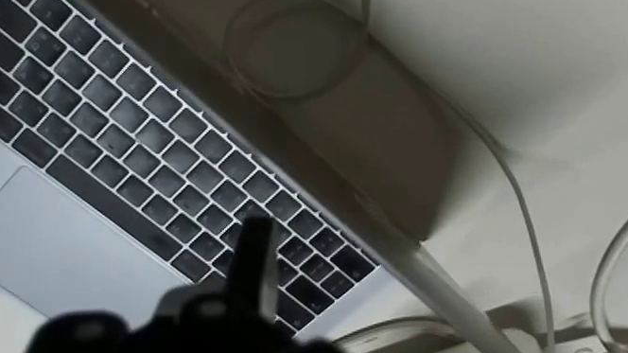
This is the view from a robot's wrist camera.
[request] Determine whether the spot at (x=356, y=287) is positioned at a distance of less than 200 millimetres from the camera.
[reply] no
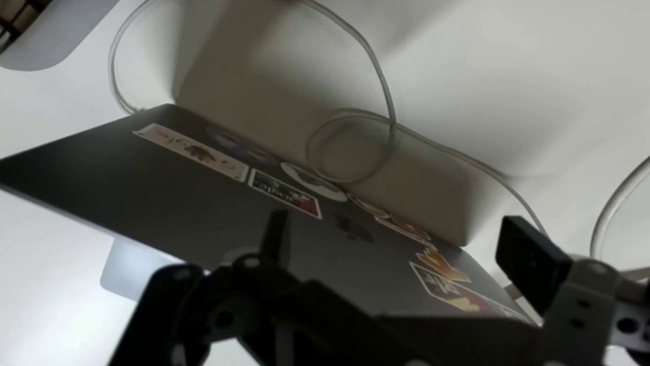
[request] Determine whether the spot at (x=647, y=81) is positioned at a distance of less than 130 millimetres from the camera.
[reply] no
